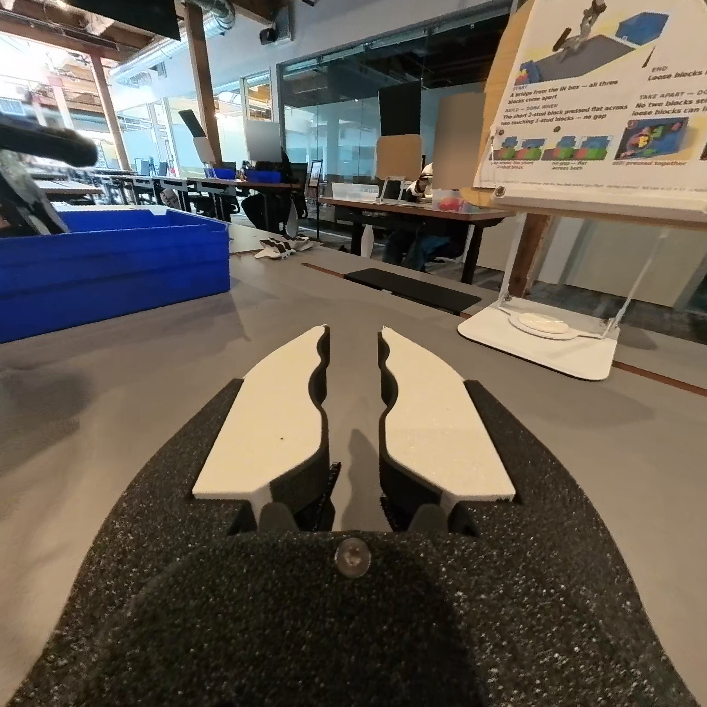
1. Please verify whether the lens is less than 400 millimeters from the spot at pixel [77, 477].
yes
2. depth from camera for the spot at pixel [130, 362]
~296 millimeters
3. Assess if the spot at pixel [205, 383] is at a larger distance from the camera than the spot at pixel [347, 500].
yes
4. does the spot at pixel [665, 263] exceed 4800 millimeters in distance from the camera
no
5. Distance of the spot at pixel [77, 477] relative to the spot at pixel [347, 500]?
~169 millimeters
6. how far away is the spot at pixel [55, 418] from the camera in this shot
~225 millimeters
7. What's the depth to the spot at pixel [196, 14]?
~3851 millimeters
